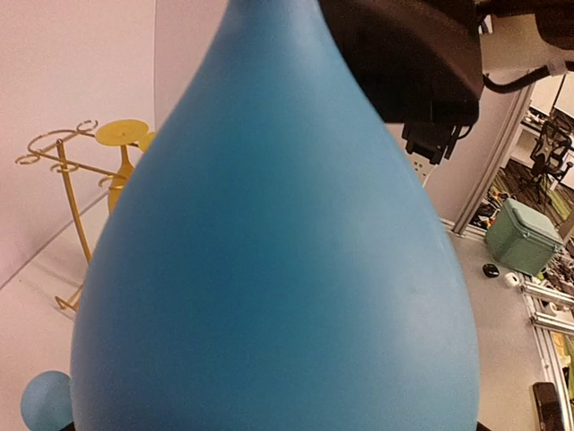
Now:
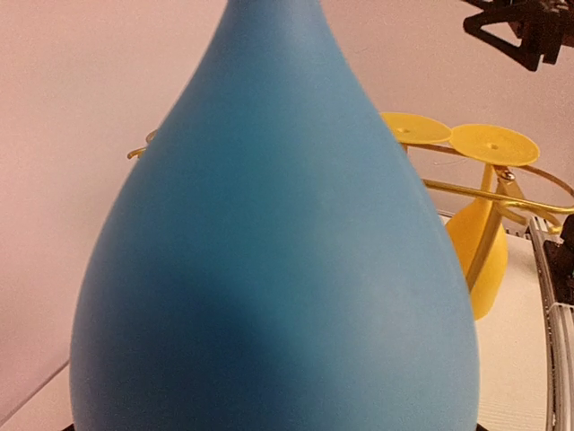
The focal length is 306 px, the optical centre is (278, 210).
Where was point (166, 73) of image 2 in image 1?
[55, 75]
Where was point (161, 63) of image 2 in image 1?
[51, 67]
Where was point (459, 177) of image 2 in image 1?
hidden
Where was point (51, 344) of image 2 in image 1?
out of view
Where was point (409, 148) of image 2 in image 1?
hidden
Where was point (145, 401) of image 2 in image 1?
on the gripper
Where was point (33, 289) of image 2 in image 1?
out of view
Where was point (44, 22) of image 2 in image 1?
out of view
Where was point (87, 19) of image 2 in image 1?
out of view
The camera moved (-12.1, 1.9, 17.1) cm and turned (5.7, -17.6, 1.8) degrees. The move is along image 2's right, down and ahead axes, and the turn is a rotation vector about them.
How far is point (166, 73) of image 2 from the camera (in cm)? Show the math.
Same point in image 1: (55, 75)
Lens distortion: too large to triangulate
Depth by eye ≈ 48.4 cm
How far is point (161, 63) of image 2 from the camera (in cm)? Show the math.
Same point in image 1: (51, 67)
Lens distortion: too large to triangulate
Depth by eye ≈ 46.8 cm
